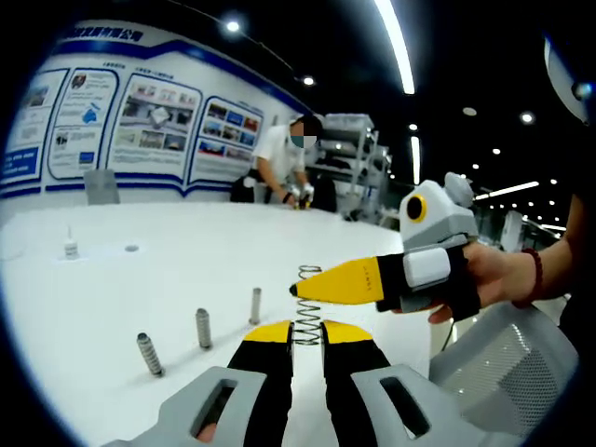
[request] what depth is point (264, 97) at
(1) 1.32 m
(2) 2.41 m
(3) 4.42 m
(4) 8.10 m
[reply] (2) 2.41 m
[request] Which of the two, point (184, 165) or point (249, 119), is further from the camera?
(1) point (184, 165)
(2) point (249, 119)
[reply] (2) point (249, 119)
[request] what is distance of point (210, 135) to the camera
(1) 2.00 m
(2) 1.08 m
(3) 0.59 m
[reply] (1) 2.00 m
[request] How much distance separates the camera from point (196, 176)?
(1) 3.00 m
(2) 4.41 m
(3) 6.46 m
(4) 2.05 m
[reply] (4) 2.05 m
